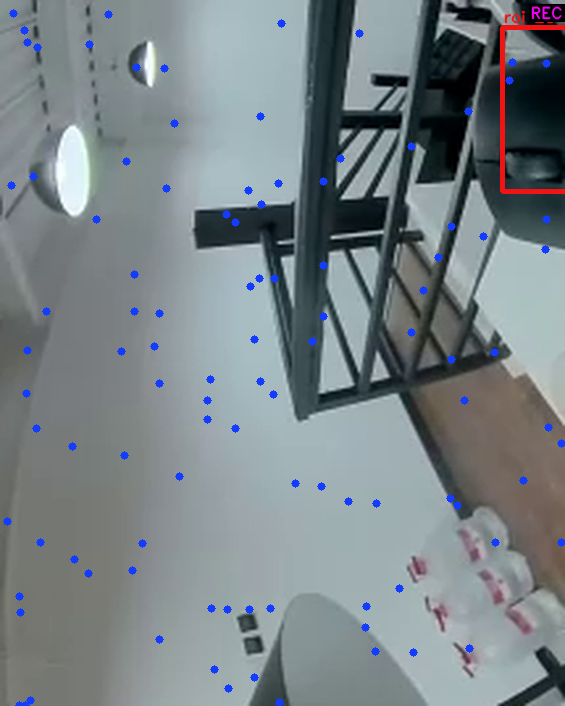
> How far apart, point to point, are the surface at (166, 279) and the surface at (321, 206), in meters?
Around 3.05 m
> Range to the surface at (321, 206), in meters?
Around 0.82 m
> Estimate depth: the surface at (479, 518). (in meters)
Around 2.19 m
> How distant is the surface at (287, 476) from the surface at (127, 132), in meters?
Around 4.42 m
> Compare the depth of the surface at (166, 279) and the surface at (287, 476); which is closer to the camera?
The surface at (287, 476)
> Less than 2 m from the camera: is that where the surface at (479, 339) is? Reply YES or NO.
YES
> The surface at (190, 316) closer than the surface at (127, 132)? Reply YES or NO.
YES
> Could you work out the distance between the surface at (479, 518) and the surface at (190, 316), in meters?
Around 2.47 m
